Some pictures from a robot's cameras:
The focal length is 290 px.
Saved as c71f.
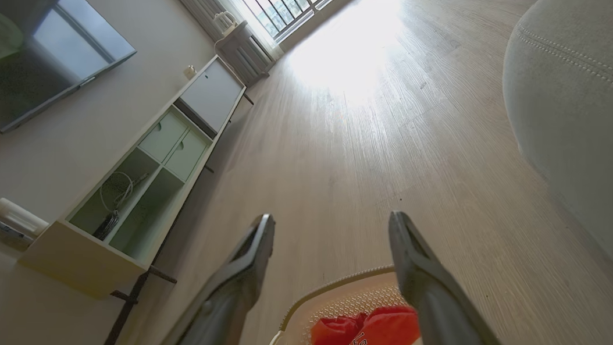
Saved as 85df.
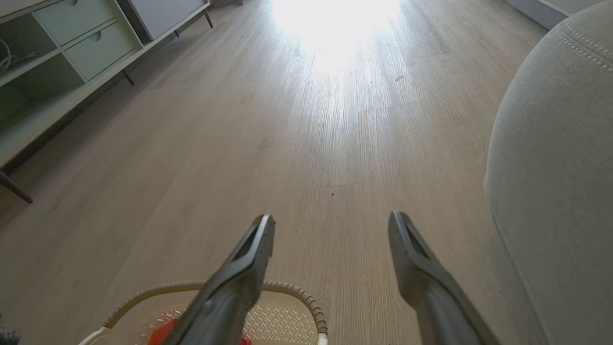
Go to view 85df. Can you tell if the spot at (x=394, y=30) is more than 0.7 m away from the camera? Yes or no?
Yes
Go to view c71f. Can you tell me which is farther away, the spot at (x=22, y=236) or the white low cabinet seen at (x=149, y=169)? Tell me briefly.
Probably the white low cabinet seen at (x=149, y=169).
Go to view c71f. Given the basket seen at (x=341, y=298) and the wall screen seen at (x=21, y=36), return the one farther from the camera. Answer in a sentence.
The more distant is the wall screen.
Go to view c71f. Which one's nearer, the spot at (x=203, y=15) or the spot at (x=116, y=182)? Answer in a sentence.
It looks like the spot at (x=116, y=182) is nearer.
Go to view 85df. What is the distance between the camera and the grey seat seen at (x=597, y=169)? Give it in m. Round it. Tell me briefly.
Looks like 0.2 m.
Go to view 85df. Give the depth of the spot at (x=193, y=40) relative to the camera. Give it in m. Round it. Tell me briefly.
2.2 m from the camera.
